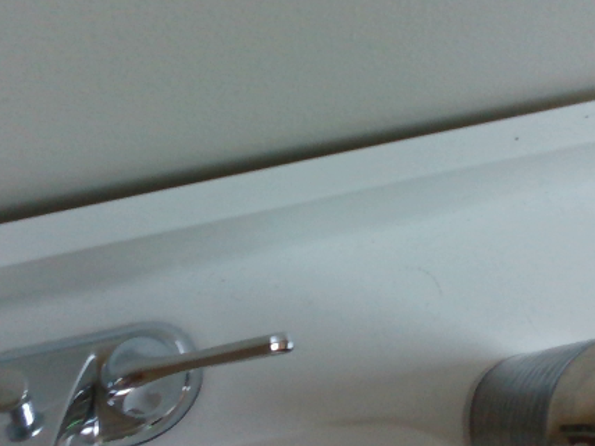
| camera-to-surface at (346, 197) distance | 419 mm |
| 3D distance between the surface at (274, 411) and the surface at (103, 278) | 110 mm |
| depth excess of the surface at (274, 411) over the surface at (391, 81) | 70 mm |
